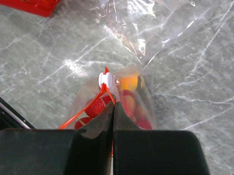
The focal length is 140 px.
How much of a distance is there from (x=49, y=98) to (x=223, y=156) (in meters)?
0.480

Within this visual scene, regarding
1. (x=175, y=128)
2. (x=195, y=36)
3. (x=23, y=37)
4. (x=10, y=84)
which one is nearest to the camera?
(x=195, y=36)

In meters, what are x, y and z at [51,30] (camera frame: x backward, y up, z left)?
(-0.375, 0.147, 0.178)

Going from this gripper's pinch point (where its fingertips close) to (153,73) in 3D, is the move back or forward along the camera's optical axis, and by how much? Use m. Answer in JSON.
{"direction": "forward", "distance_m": 0.201}

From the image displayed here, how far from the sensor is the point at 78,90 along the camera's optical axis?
0.388m

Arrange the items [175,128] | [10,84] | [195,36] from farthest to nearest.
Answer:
[10,84] → [175,128] → [195,36]

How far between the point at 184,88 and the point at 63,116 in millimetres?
332

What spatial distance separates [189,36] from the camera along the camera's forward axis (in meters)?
0.325

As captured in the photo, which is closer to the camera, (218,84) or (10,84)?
(218,84)

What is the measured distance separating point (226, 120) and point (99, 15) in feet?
1.303

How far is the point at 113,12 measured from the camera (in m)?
0.344

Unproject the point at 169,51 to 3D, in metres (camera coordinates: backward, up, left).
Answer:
(-0.336, 0.084, -0.117)

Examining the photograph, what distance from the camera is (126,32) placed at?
345 mm

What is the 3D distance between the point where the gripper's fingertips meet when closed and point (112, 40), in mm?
244

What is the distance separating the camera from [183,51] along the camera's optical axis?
332 mm

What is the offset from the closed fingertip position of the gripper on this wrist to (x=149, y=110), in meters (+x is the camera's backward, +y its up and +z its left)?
(-0.211, -0.041, -0.081)

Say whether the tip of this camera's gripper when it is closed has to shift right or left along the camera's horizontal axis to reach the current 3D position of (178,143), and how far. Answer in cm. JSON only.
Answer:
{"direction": "right", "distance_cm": 1.8}

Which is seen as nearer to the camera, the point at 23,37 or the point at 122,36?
the point at 122,36

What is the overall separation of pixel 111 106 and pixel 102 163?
0.062m

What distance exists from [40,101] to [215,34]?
0.478 m

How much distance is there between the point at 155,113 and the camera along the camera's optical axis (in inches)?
14.26

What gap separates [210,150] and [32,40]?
54.8 centimetres

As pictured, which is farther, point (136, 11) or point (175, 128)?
point (175, 128)

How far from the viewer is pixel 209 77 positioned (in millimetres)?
331

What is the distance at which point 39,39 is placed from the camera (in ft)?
1.260

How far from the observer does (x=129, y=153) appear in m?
0.031

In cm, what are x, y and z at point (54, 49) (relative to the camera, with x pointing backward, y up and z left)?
(-38.1, 10.0, 17.3)
